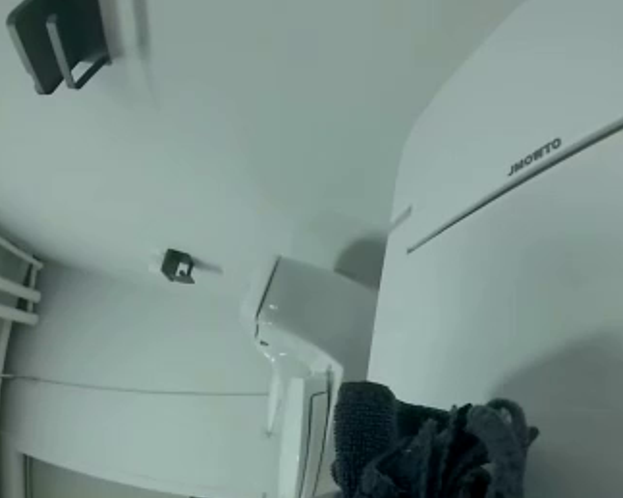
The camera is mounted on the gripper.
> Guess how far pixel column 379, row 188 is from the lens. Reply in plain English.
The depth is 64.4 centimeters.
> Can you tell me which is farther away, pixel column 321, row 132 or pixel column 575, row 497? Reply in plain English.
pixel column 321, row 132
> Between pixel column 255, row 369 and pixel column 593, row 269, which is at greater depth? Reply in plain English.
That's pixel column 255, row 369.
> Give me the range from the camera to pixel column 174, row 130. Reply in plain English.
Depth: 65.6 centimeters.
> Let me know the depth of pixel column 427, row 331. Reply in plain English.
Roughly 16.7 centimeters from the viewpoint.
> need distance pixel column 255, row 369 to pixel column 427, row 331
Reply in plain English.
My estimate is 236.5 centimeters.
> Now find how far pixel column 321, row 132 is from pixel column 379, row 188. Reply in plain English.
Straight line: 17.4 centimeters.
